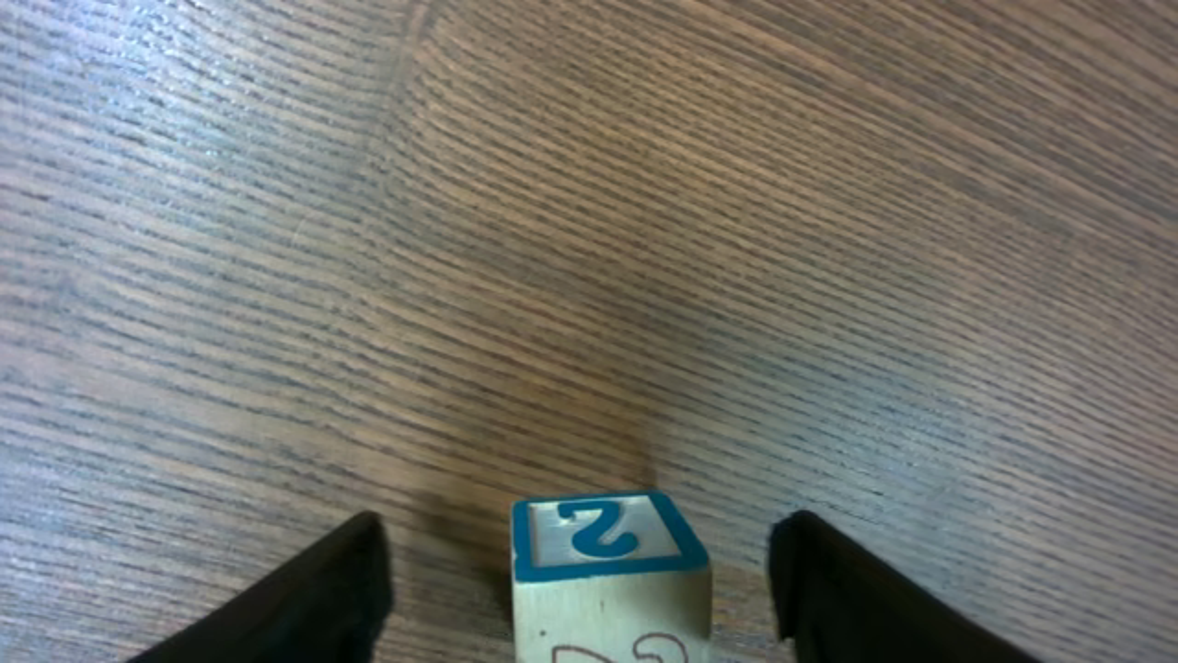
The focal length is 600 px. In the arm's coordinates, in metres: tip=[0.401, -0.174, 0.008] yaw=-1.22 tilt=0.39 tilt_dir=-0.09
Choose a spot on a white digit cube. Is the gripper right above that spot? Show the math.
White digit cube: at (612, 571)
Going straight down, the gripper lands at: (585, 544)
Offset right in the image ~ 0.002 m
Offset up in the image ~ 0.000 m
Image right, in the arm's axes = (cos(yaw), sin(yaw)) = (cos(-1.22), sin(-1.22)) = (0.344, -0.939)
Image up, in the arm's axes = (-sin(yaw), cos(yaw)) = (0.939, 0.344)
Move = offset right * image right + offset up * image up = 0.002 * (0.344, -0.939) + 0.000 * (0.939, 0.344) = (0.001, -0.002) m
New position = tip + move = (0.401, -0.174) + (0.001, -0.002) = (0.402, -0.176) m
Length of the move = sqrt(0.001**2 + (-0.002)**2) = 0.002 m
Lined up (within 0.02 m)? 0.002 < 0.02, so yes
